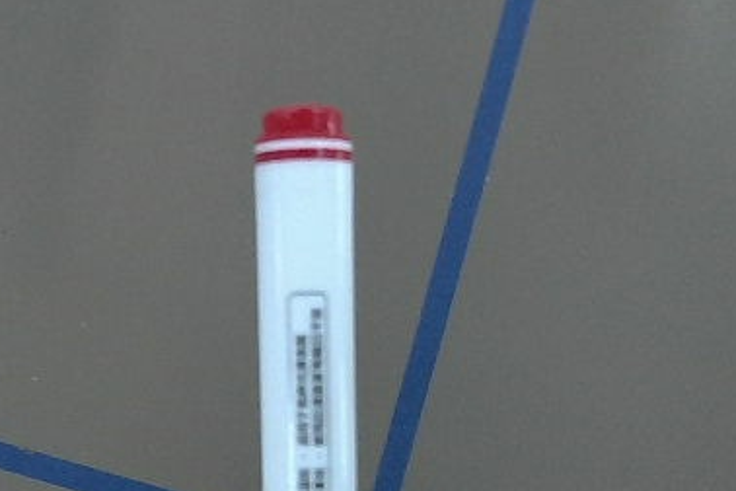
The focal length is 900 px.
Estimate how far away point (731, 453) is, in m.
0.334
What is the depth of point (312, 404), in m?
0.127
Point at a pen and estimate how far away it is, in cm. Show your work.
Location: (302, 152)
Edges: (261, 431), (355, 430)
Size in the image = sqrt((355 - 261)^2 + (431 - 430)^2) = 94 px
True size: about 1.3 cm
Depth = focal length * true size / size in the image = 900 * 1.3 / 94 = 12.4 cm
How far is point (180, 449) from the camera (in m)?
0.342
